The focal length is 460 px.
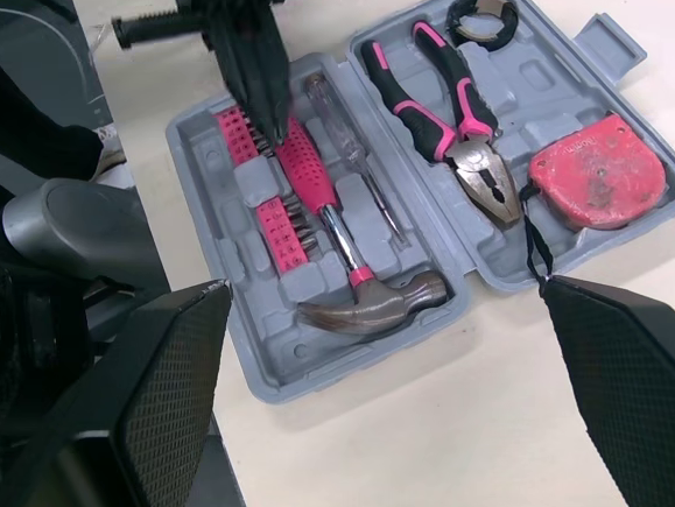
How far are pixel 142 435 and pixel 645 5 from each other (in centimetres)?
38.4

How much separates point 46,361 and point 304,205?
203mm

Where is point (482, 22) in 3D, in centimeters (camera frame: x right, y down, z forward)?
(9.7, -15.5, 30.2)

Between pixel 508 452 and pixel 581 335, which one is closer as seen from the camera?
pixel 581 335

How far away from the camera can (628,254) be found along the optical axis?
0.773 feet

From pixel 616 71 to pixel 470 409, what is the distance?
0.210 meters

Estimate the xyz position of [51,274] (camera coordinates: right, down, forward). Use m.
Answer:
(-0.223, 0.016, 0.355)

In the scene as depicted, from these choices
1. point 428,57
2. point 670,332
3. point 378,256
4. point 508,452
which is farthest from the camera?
point 428,57

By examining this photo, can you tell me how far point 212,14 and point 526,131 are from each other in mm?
180

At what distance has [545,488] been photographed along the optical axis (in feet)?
0.678

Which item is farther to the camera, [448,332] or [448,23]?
[448,23]

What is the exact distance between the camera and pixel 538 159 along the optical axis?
0.247m

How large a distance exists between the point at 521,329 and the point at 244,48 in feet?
0.651

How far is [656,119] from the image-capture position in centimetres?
26.5

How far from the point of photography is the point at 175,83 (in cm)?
34.4

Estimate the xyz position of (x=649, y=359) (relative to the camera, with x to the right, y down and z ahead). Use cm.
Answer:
(4.6, 1.5, 6.6)

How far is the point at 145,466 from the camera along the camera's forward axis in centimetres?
6.1

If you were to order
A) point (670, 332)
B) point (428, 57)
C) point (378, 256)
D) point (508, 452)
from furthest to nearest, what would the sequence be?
1. point (428, 57)
2. point (378, 256)
3. point (508, 452)
4. point (670, 332)

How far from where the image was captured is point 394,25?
306mm

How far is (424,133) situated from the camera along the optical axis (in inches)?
10.39

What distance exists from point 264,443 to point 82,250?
255mm

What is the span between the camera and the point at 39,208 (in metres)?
0.375

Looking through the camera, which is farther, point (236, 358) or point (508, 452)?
point (236, 358)
